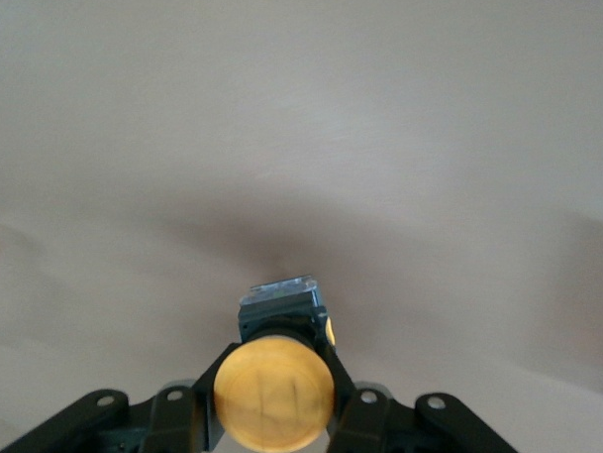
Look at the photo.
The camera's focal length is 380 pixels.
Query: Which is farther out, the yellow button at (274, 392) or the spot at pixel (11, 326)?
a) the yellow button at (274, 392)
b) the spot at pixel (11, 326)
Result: b
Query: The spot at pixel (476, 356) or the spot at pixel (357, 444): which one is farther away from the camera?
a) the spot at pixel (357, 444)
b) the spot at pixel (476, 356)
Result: b
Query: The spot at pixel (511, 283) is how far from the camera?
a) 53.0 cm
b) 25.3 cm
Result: b
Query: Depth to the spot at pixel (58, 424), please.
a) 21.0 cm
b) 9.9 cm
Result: b
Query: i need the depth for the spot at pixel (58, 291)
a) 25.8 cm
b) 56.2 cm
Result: a
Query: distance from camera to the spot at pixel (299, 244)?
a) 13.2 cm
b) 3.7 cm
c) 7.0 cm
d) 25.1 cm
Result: d
